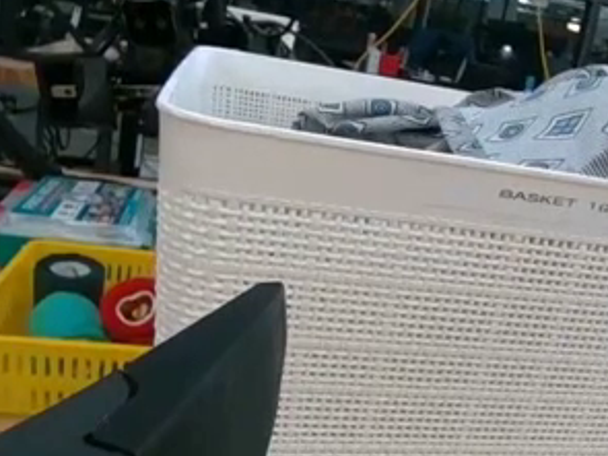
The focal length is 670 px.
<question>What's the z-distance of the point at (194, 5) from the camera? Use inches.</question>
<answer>about 23.3 inches</answer>
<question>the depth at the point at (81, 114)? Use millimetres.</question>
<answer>about 547 millimetres</answer>
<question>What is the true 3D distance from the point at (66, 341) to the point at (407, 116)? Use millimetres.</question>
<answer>about 225 millimetres</answer>
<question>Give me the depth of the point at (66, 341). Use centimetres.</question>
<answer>about 39.7 centimetres</answer>
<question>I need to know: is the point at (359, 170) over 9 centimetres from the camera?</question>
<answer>yes</answer>
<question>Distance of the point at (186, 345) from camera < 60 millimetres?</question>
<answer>no</answer>
